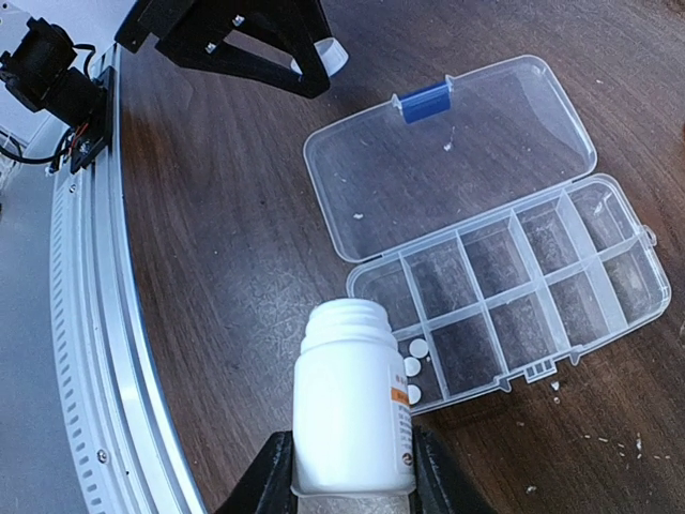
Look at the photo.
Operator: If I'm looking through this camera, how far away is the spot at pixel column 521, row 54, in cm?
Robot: 18.0 centimetres.
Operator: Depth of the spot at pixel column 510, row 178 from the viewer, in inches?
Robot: Estimated at 6.2 inches.
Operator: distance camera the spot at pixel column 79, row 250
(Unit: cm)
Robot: Roughly 26.8 centimetres.
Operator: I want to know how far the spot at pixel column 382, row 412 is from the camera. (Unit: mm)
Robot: Estimated at 82 millimetres.
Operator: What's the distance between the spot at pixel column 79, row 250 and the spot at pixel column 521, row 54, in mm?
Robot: About 379 millimetres, straight-line.
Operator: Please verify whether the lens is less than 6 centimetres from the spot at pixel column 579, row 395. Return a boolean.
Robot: false
